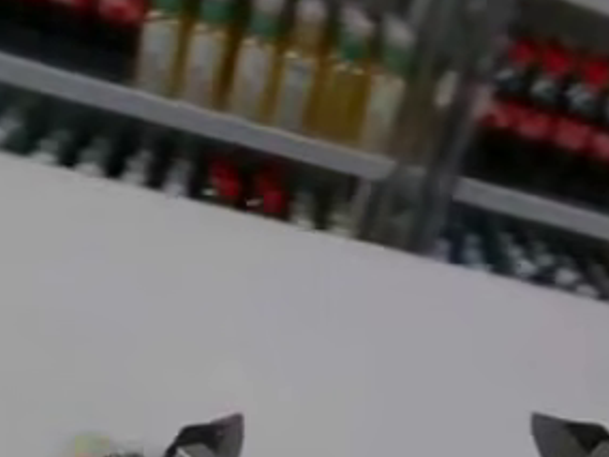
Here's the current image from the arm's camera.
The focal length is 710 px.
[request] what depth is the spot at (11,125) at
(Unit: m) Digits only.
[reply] 1.225
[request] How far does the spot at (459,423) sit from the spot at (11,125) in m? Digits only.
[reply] 1.022
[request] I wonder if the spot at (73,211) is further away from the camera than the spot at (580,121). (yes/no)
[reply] No
